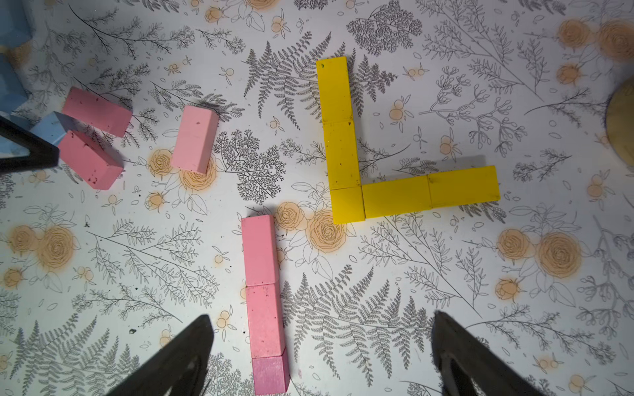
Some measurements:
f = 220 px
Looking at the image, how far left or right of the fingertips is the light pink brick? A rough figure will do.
13 cm left.
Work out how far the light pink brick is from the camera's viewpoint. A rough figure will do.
22 cm.
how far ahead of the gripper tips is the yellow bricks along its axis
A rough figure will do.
15 cm.
